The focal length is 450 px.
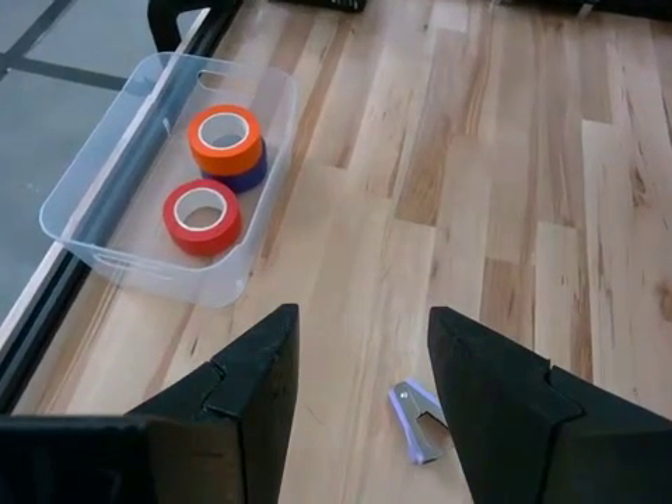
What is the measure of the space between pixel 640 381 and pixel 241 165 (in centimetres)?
36.1

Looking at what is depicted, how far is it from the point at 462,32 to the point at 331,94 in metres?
0.199

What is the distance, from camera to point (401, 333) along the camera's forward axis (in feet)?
1.181

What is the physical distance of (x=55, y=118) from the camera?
160.5cm

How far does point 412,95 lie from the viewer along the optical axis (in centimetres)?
49.7

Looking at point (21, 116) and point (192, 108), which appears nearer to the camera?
point (192, 108)

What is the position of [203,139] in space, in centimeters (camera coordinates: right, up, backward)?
(-11.4, 9.6, -38.6)

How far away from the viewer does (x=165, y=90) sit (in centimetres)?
41.9

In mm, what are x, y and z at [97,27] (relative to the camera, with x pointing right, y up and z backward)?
(-1008, 947, -1884)

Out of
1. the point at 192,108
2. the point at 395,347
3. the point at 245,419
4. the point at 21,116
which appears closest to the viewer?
the point at 245,419

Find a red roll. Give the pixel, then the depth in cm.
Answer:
[202,217], 39.5 cm

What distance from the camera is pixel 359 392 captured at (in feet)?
1.101

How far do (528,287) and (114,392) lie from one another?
339mm

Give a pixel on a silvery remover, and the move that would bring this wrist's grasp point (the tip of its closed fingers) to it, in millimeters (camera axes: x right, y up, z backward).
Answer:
(420, 419), offset (51, -97, -207)

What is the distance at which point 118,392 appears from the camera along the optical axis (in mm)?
327

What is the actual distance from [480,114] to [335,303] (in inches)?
10.67

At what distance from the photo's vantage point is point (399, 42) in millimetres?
543

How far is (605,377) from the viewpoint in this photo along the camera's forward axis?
1.141 ft

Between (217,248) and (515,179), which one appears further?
(515,179)
